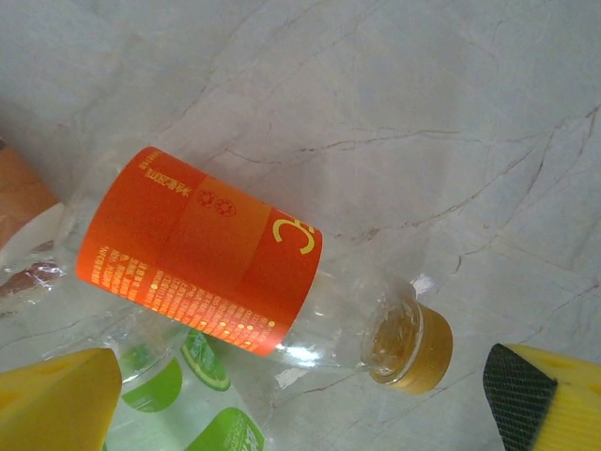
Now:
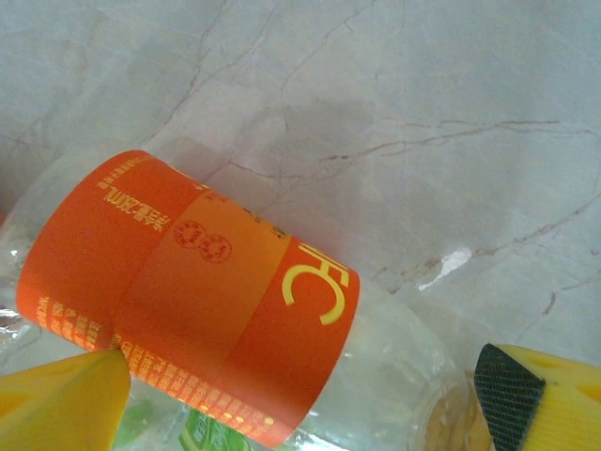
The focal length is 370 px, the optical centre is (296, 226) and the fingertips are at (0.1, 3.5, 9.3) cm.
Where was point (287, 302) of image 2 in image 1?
[277, 240]
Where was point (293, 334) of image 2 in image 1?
[283, 259]
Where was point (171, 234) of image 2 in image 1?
[194, 198]
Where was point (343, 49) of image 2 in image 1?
[312, 74]
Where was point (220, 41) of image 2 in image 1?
[225, 62]
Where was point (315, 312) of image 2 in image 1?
[296, 246]
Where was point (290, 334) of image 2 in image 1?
[282, 259]
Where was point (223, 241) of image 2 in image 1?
[229, 203]
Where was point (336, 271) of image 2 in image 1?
[305, 225]
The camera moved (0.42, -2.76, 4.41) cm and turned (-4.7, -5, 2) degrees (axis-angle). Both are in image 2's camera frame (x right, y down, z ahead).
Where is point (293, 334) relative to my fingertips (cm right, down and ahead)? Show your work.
Same point in image 1: (283, 259)
Lens distortion: small
With the camera's turn undone = (283, 259) rotated by (4.7, 5, -2) degrees = (316, 228)
Disparity in y = 228 − 334 = -106 px
Pixels from centre = 228 − 226 = 2 px
Depth = (focal length × move down − pixels from centre × move ahead) / disparity = (370 × (-2.76) − 2 × 4.41) / (-106) = (-1021.2 − 8.82) / (-106) = -1030.02 / (-106) = 9.7 cm
Right of the camera = (x − centre x) × depth / focal length = (293 − 296) × 9.7 / 370 = -0.1 cm
Down from the camera = (y − centre y) × depth / focal length = (334 − 226) × 9.7 / 370 = 2.8 cm
From the fingertips = (right, down, depth) − fingertips = (-0.1, 2.8, 9.7) − (0.1, 3.5, 9.3) = (-0.2, -0.7, 0.4) cm
Is that point where the fingertips would close? maybe
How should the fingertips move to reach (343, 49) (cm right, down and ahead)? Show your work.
Same point in image 1: (312, 74)
Lens distortion: small
With the camera's turn undone = (312, 74) rotated by (4.7, 5, -2) degrees = (340, 35)
Disparity in y = 35 − 49 = -14 px
Pixels from centre = 35 − 226 = -191 px
Depth = (focal length × move down − pixels from centre × move ahead) / disparity = (370 × (-2.76) − (-191) × 4.41) / (-14) = (-1021.2 − (-842.31)) / (-14) = -178.89 / (-14) = 12.8 cm
Right of the camera = (x − centre x) × depth / focal length = (343 − 296) × 12.8 / 370 = 1.6 cm
Down from the camera = (y − centre y) × depth / focal length = (49 − 226) × 12.8 / 370 = -6.1 cm
From the fingertips = (right, down, depth) − fingertips = (1.6, -6.1, 12.8) − (0.1, 3.5, 9.3) = (1.5, -9.6, 3.5) cm
Is that point where the fingertips would close? no
